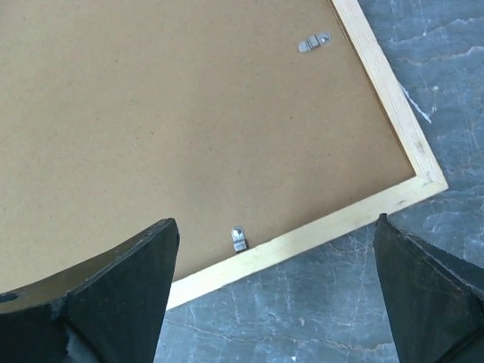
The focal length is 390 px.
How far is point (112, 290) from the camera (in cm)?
9.0
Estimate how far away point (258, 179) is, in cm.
25.8
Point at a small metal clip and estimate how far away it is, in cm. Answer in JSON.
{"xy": [318, 39], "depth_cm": 26.7}
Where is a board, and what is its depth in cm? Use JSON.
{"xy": [127, 103], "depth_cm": 27.0}
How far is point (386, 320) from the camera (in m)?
0.25
